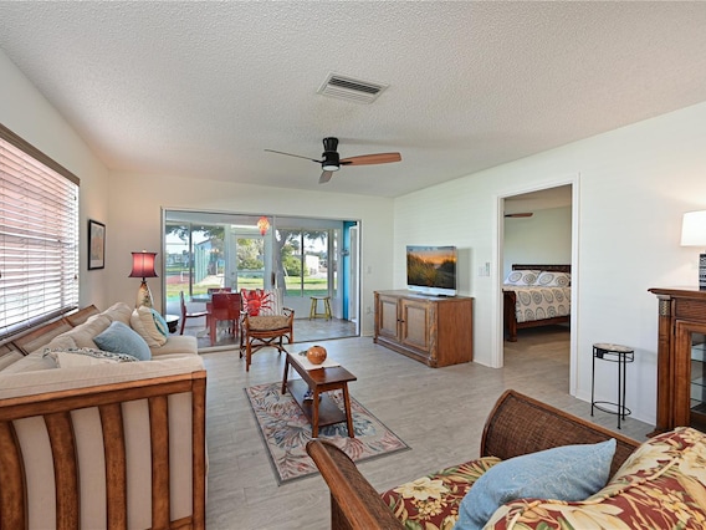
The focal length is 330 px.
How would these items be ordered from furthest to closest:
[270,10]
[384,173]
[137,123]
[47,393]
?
1. [384,173]
2. [137,123]
3. [270,10]
4. [47,393]

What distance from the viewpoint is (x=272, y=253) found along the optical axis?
587 centimetres

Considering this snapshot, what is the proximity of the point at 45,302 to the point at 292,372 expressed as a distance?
2.44 meters

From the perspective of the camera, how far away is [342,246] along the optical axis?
7.34 meters

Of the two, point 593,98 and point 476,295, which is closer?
point 593,98

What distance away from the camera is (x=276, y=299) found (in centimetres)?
488

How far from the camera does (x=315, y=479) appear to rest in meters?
2.03

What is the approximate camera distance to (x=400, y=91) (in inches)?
90.1

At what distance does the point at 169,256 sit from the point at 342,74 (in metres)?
3.99

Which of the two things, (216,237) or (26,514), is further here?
(216,237)

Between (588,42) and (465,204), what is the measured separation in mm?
2904

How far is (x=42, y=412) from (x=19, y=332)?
1.20 metres

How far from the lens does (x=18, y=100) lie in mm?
1914

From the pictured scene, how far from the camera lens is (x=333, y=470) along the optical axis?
1.08 metres

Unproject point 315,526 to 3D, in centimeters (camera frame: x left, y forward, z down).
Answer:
(20, 167, 134)

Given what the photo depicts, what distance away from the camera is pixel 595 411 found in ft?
10.1

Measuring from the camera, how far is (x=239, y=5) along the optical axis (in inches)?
58.7

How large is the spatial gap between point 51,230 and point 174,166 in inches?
73.3

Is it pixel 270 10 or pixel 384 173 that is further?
pixel 384 173

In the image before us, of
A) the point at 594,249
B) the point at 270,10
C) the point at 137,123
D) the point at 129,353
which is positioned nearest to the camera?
the point at 270,10

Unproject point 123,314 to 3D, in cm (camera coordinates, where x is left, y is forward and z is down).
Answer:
(210, 288, 45)

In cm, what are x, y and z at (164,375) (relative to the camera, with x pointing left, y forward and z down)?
(85, 142, 49)

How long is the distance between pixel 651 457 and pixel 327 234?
659 cm
